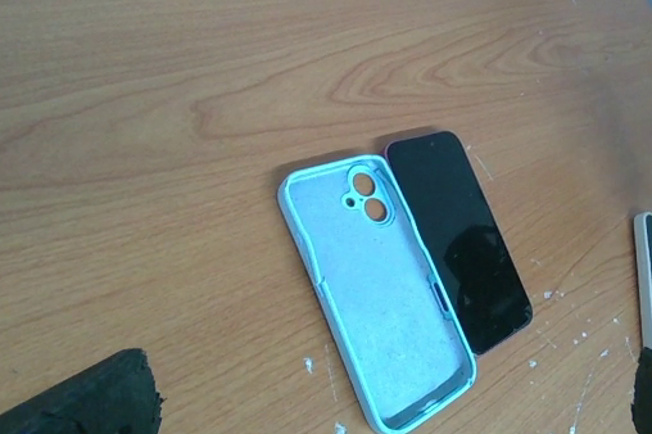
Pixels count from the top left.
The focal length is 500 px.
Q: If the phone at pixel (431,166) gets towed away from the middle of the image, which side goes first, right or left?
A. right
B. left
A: A
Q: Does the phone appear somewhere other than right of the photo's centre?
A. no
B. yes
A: A
